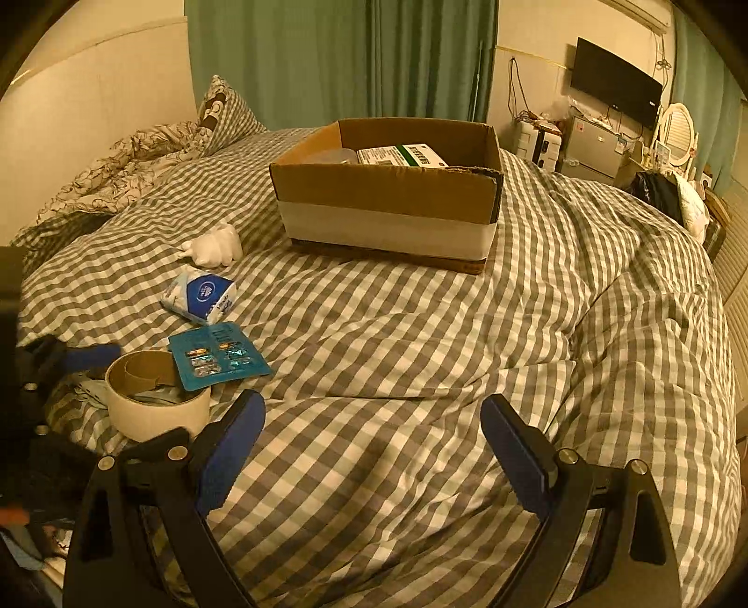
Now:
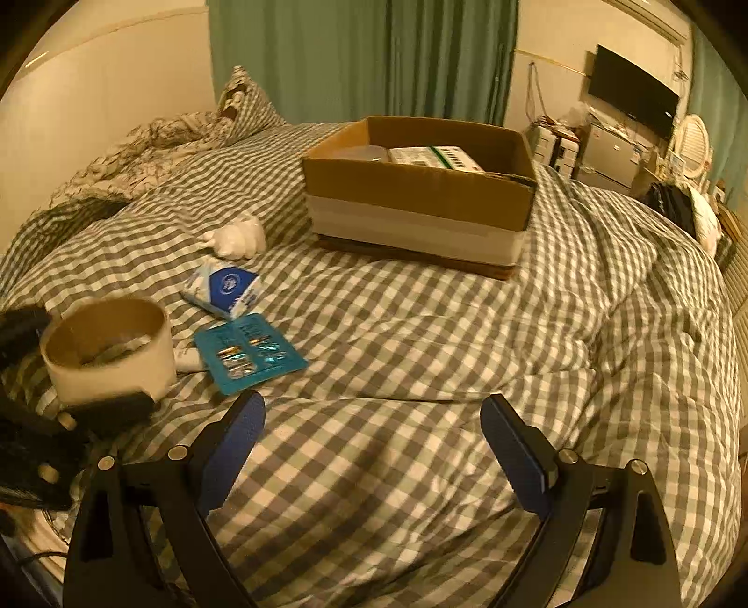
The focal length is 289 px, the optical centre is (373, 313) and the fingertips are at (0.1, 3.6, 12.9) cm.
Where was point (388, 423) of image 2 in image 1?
[353, 421]
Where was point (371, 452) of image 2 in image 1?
[336, 450]
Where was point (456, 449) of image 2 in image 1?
[423, 446]
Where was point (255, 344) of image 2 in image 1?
[224, 348]
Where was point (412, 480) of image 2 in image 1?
[376, 477]
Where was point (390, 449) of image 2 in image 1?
[354, 447]
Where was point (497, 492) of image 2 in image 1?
[472, 489]
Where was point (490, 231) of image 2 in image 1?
[458, 225]
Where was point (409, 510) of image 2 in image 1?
[376, 508]
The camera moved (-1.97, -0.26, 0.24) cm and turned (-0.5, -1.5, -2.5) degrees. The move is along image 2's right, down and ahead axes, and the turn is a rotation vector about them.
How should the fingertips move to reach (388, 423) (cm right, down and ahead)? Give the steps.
Match in image 1: (353, 421)
Lens distortion: small
Without the rotation = (353, 421) rotated by (0.5, 1.5, 2.5) degrees = (356, 417)
Parallax in x = 356 - 388 = -32 px
Pixels from centre = 356 - 373 = -17 px
Depth = (focal length · move right - pixels from centre · move ahead) / parallax = (289 · (-1.97) - (-17) · 0.24) / (-32) = (-569.33 - (-4.08)) / (-32) = -565.25 / (-32) = 17.7 cm
Right of the camera ≈ 0.9 cm
Down from the camera ≈ 7.1 cm
Offset = (right, down, depth) - fingertips = (0.9, 7.1, 17.7) - (0.1, 3.6, 12.9) = (0.8, 3.5, 4.8) cm
Between the fingers? no
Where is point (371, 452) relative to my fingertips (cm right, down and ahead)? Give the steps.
Match in image 1: (336, 450)
Lens distortion: too large to triangulate
Estimated depth ≈ 15.1 cm
Right of the camera ≈ -0.1 cm
Down from the camera ≈ 7.9 cm
Offset = (right, down, depth) - fingertips = (-0.1, 7.9, 15.1) - (0.1, 3.6, 12.9) = (-0.2, 4.3, 2.2) cm
Between the fingers? no
